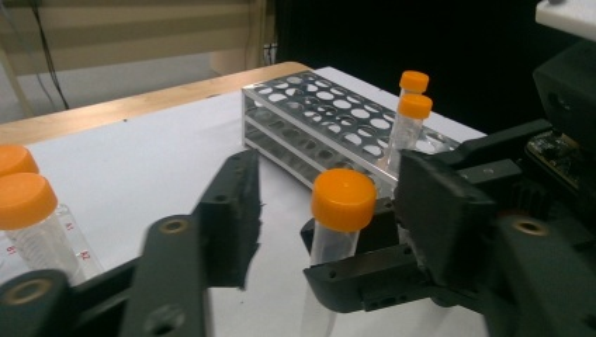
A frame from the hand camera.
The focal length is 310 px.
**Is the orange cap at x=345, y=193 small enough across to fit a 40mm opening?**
Yep.

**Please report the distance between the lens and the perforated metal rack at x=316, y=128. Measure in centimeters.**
27.0cm.

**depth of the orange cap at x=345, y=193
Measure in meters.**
0.097m.

